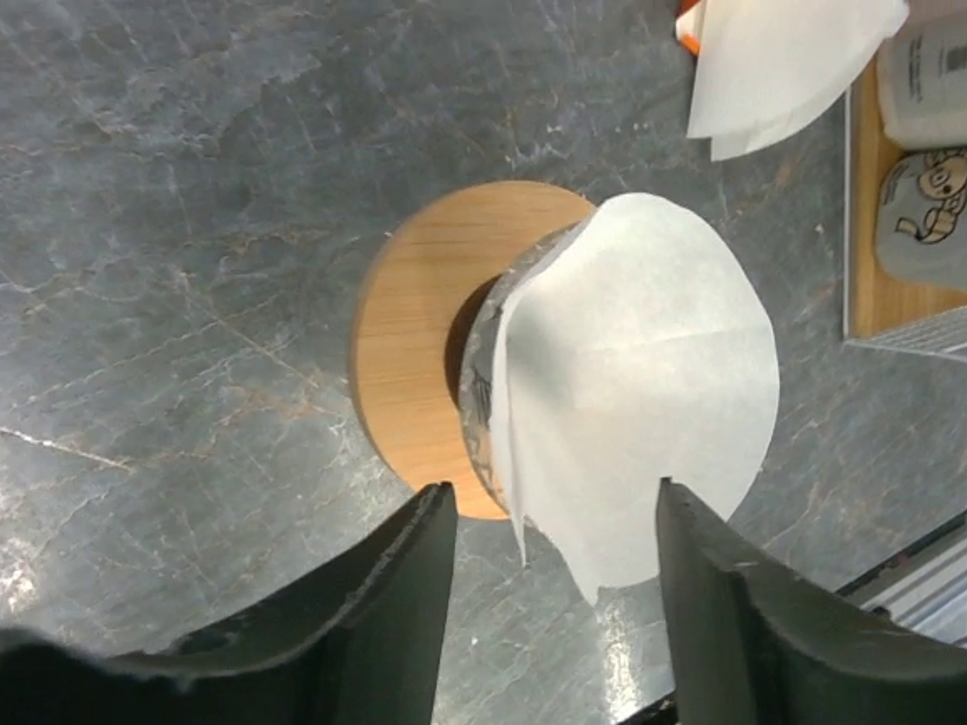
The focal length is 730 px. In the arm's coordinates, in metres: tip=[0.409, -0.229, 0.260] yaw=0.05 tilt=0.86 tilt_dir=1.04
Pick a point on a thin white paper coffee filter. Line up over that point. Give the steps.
Thin white paper coffee filter: at (633, 352)
Going straight down, the gripper lands at: (473, 453)
Error right in the picture ~ 0.044 m
Error up in the picture ~ 0.023 m
Picture right, in the arm's axes = (cos(yaw), sin(yaw)) = (cos(0.05), sin(0.05)) = (0.999, 0.050)
Picture up, in the arm's axes = (-sin(yaw), cos(yaw)) = (-0.050, 0.999)
Move = error right * picture right + error up * picture up = 0.044 * (0.999, 0.050) + 0.023 * (-0.050, 0.999) = (0.043, 0.025) m
Target = tip + move = (0.409, -0.229) + (0.043, 0.025) = (0.452, -0.204) m
Distance to move = sqrt(0.043**2 + 0.025**2) = 0.050 m
Already lined up (within 0.02 m)? 0.050 >= 0.02, so no
